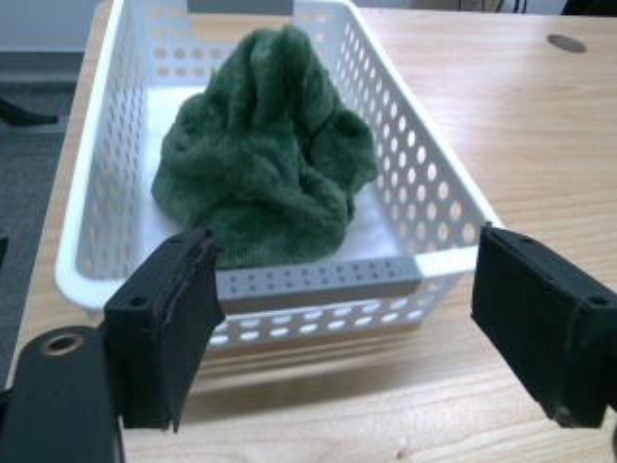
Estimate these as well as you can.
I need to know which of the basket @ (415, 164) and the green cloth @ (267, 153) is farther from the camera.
The basket.
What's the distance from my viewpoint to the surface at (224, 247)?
7.6 inches.
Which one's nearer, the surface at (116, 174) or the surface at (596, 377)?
The surface at (596, 377).
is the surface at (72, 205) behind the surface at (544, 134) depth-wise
No.
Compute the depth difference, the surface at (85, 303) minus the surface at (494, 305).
1.5 inches.
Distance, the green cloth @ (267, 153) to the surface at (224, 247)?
1.9 inches.
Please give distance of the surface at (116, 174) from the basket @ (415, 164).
6.3 inches.
